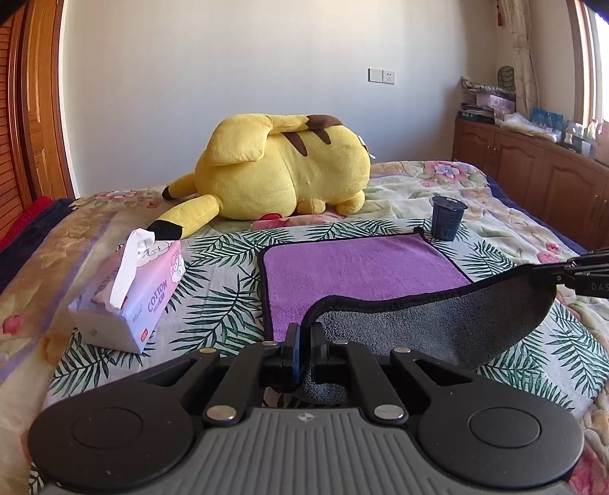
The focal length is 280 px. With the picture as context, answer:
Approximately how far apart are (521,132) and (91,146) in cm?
239.7

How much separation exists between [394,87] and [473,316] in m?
1.655

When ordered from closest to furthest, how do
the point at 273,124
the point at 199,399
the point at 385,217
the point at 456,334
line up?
1. the point at 199,399
2. the point at 456,334
3. the point at 273,124
4. the point at 385,217

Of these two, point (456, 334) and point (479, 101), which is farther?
point (479, 101)

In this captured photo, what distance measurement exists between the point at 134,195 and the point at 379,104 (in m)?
1.398

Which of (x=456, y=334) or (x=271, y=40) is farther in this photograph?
(x=271, y=40)

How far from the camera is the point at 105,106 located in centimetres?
110.0

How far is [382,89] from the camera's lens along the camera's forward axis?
1.391 m

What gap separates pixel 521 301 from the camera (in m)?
0.206

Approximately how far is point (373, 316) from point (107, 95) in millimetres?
1755

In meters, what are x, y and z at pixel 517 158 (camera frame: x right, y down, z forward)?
(1.119, -0.561, 1.125)

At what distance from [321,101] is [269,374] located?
1598 mm

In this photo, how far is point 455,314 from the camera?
0.671 feet

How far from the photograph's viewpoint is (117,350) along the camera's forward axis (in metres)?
0.242

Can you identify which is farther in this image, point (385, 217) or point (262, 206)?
point (385, 217)

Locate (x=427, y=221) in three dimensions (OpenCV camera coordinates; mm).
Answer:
(245, -87, 536)

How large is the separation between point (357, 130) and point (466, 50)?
1047 mm

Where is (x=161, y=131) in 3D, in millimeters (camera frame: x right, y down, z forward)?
(-799, -727, 1281)

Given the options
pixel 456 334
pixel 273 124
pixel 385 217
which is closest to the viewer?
pixel 456 334

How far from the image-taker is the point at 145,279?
268 millimetres

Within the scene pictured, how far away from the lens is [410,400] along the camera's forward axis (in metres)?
0.072

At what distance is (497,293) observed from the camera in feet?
0.689

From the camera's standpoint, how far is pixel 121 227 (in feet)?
1.705
